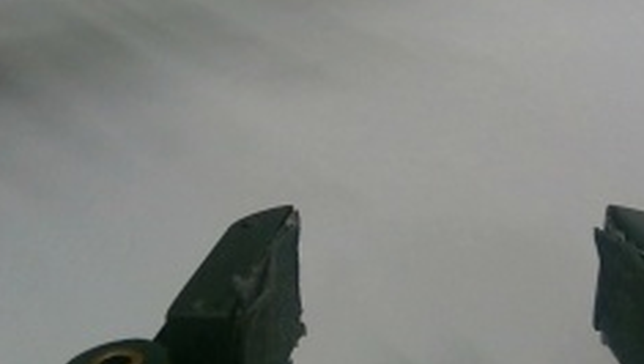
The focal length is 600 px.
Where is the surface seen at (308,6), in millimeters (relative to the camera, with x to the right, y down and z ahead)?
(-6, -85, 299)

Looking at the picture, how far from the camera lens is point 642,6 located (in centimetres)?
27.9

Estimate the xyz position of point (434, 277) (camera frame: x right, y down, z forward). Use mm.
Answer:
(32, 27, 166)

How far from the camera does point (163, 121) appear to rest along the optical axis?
0.769ft

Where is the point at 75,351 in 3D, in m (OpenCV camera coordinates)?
(-0.063, 0.044, 0.159)

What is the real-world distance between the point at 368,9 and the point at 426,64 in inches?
2.23

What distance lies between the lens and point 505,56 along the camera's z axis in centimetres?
25.2

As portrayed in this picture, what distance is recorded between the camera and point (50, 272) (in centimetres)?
18.1

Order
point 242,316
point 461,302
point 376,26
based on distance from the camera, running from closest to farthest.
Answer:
point 242,316
point 461,302
point 376,26

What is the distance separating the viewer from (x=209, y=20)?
0.294m

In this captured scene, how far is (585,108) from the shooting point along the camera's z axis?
22.0 cm

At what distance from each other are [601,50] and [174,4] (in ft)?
0.670

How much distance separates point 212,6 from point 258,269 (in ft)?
0.815

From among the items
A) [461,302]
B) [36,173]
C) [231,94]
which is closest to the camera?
[461,302]

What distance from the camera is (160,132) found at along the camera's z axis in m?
0.229

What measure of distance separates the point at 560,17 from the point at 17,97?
23.8 cm

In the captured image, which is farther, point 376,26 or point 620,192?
point 376,26

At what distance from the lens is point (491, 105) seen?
226 millimetres

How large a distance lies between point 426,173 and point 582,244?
5.6 cm

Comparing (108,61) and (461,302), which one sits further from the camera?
(108,61)

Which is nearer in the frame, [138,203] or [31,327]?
[31,327]

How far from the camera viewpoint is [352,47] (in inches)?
10.47

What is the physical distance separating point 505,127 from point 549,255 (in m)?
0.064
